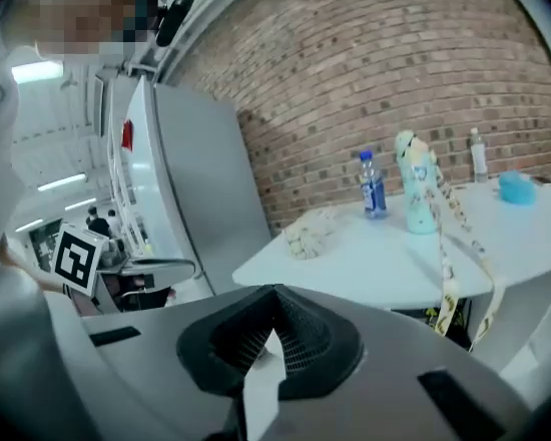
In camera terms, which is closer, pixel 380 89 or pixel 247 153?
pixel 380 89

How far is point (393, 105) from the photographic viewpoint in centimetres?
44.8

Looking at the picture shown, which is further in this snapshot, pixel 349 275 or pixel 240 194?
pixel 240 194

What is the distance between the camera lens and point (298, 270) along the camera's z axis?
0.317m

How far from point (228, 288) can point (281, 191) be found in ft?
1.944

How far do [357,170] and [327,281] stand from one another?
589 mm

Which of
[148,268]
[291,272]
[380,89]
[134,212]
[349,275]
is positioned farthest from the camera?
[134,212]

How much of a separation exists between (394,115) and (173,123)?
92.8cm

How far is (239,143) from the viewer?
2.615 ft

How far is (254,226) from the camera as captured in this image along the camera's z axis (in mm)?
846

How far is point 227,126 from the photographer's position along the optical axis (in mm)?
724

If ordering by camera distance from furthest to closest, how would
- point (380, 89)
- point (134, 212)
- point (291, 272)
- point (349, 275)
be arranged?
point (134, 212)
point (380, 89)
point (291, 272)
point (349, 275)

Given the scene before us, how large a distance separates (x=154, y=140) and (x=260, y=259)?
0.555 meters

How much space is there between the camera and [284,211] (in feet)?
3.048

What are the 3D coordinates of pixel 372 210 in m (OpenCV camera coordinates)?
(0.293, -0.026, 0.414)

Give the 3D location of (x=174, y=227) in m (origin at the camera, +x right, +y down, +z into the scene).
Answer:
(-0.359, 0.027, 0.484)

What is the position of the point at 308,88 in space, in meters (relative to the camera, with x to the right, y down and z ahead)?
(0.166, -0.655, 0.595)

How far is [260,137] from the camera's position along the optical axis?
2.718 ft

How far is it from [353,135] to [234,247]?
0.763 meters

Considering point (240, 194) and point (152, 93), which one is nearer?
point (152, 93)

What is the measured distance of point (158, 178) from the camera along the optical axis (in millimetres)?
437

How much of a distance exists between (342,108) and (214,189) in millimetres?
699

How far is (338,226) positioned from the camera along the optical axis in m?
0.479
